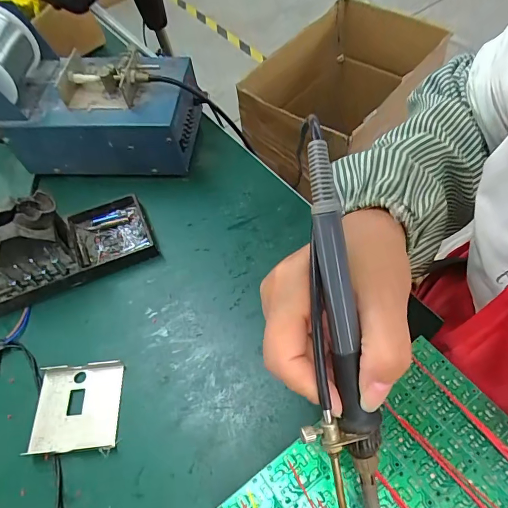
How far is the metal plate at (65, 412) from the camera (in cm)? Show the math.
Edge pixels: (24, 454), (122, 363)
Actual span ≈ 10.8 cm
Span in pixels = √((122 − 24)² + (454 − 363)²) = 134 px
Focal length ≈ 400 px
Distance = focal length × actual span ÷ span in pixels = 400 × 10.8 ÷ 134 = 32.2 cm
